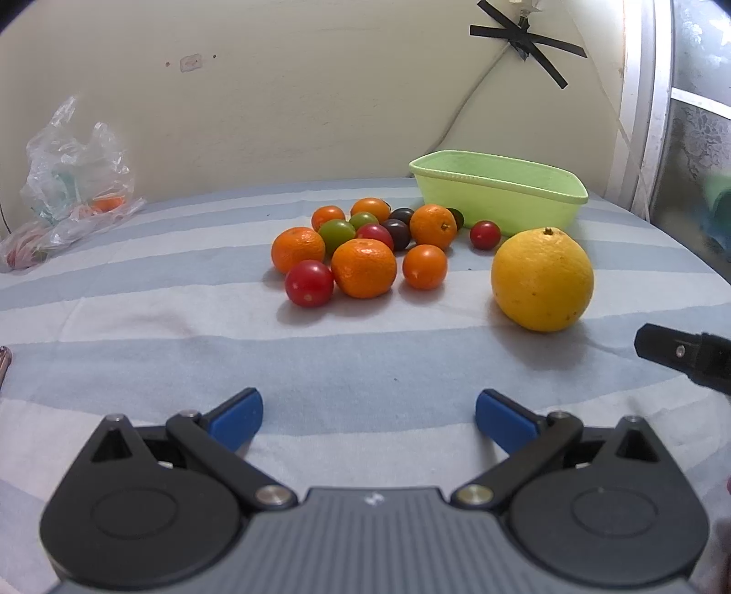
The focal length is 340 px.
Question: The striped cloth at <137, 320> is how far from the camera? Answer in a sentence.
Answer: The distance from the camera to the striped cloth at <137, 320> is 0.200 metres.

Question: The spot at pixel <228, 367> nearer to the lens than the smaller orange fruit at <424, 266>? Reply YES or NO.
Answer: YES

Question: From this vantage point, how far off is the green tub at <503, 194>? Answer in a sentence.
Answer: The green tub at <503, 194> lies at roughly 0.263 metres from the camera.

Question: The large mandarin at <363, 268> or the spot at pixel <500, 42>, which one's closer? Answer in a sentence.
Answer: Measured from the camera, the closer of the spot at pixel <500, 42> and the large mandarin at <363, 268> is the large mandarin at <363, 268>.

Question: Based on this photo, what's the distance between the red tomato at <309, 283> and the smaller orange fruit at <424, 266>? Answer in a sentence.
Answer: The segment joining the red tomato at <309, 283> and the smaller orange fruit at <424, 266> has a length of 0.073 metres.

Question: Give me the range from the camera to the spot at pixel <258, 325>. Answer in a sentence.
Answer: The camera is separated from the spot at pixel <258, 325> by 0.198 metres.

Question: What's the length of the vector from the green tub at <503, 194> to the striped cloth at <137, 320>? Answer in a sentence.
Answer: The vector from the green tub at <503, 194> to the striped cloth at <137, 320> has a length of 0.304 metres.

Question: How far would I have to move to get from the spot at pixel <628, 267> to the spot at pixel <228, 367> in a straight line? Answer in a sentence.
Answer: distance from the spot at pixel <628, 267> to the spot at pixel <228, 367> is roughly 0.347 metres

